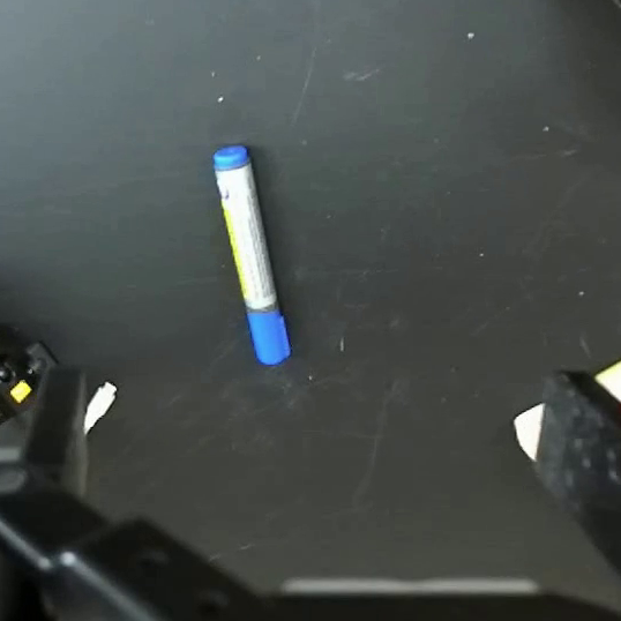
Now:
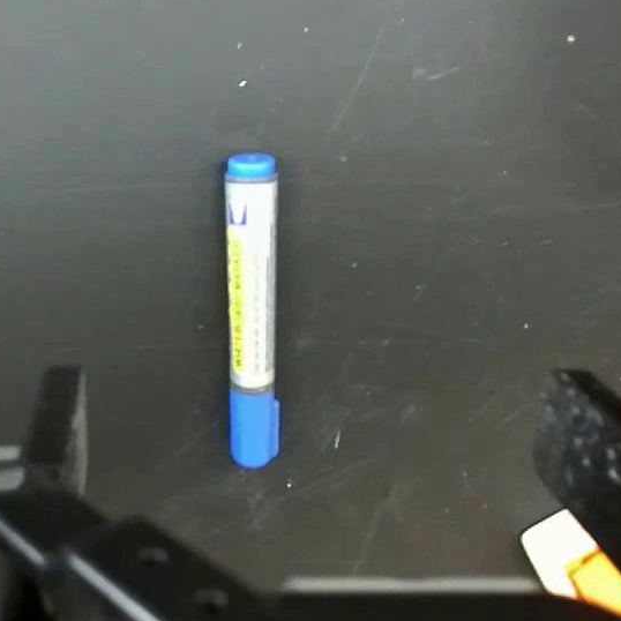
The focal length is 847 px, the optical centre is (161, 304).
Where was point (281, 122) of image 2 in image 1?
[253, 122]
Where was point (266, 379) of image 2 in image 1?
[266, 302]
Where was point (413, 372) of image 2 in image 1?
[393, 293]
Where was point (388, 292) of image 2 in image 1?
[359, 235]
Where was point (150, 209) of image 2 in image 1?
[173, 188]
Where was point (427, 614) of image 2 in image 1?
on the gripper
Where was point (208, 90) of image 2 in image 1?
[197, 106]
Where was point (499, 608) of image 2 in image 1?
on the gripper
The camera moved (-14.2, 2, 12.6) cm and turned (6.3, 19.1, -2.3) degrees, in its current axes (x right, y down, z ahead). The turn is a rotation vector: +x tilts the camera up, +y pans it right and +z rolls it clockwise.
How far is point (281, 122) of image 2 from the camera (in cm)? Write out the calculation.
Match in image 1: (253, 122)
Lens distortion: small
With the camera's turn undone = (253, 122) rotated by (-6.3, -19.1, 2.3) degrees = (-27, 214)
Shift in x = -27 − 281 = -308 px
Pixels from centre = -27 − 161 = -188 px
Depth = (focal length × move right − pixels from centre × move ahead) / shift = (847 × (-14.2) − (-188) × 12.6) / (-308) = (-12027.4 − (-2368.8)) / (-308) = -9658.6 / (-308) = 31.4 cm
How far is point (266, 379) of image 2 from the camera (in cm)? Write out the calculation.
Match in image 1: (266, 302)
Lens distortion: small
With the camera's turn undone = (266, 302) rotated by (-6.3, -19.1, 2.3) degrees = (-22, 396)
Shift in x = -22 − 266 = -288 px
Pixels from centre = -22 − 161 = -183 px
Depth = (focal length × move right − pixels from centre × move ahead) / shift = (847 × (-14.2) − (-183) × 12.6) / (-288) = (-12027.4 − (-2305.8)) / (-288) = -9721.6 / (-288) = 33.8 cm
